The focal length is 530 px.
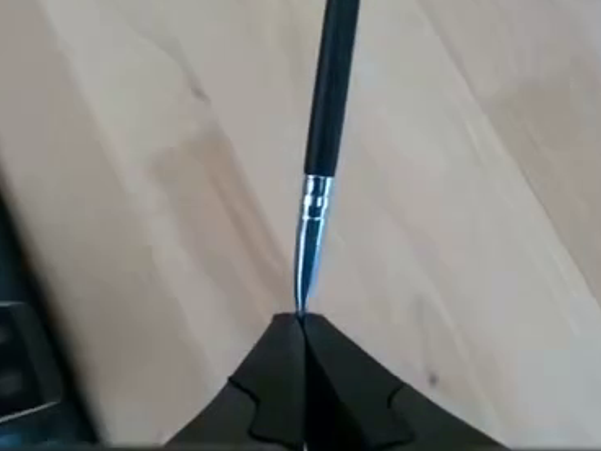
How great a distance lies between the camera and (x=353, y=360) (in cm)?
8.4

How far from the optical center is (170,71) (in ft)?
0.715

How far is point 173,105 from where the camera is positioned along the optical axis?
21.6 centimetres

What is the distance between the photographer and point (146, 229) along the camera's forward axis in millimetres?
209

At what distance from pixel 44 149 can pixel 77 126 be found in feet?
0.056

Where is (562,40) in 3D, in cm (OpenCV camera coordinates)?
(9.7, -6.9, 20.9)

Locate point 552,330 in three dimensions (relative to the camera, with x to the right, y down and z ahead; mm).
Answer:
(89, 37, 194)

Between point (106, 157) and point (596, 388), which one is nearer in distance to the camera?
point (596, 388)

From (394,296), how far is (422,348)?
0.069 ft

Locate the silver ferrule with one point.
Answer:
(302, 276)

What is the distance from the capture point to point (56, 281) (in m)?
0.209

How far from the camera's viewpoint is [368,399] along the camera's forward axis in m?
0.070

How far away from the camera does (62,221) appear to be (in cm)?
21.2

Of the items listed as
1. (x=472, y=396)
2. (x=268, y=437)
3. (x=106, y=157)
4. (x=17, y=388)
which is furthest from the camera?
(x=106, y=157)

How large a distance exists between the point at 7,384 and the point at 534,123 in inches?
8.22

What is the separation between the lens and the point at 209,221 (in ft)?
0.681

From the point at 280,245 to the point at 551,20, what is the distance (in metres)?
0.133

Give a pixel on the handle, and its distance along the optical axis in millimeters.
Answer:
[330, 71], 100 millimeters

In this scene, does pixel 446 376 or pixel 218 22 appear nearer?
pixel 446 376
